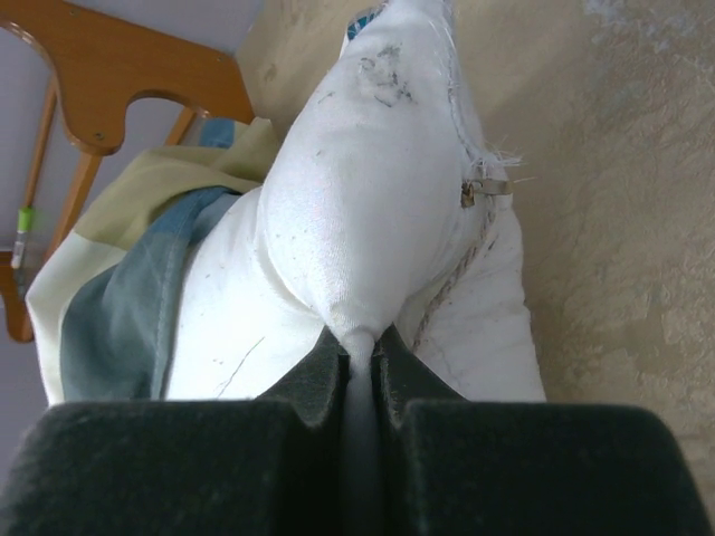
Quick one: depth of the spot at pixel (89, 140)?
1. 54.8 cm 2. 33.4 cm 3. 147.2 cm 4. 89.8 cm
2
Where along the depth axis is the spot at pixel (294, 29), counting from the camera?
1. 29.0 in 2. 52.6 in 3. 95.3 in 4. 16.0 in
4
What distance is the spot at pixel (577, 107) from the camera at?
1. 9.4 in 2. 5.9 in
1
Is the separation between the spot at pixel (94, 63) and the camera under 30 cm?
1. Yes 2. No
2
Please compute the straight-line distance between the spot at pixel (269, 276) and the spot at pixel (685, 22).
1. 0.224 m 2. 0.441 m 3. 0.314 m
1
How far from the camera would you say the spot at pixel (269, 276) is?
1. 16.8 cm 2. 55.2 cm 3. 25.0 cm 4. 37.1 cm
1
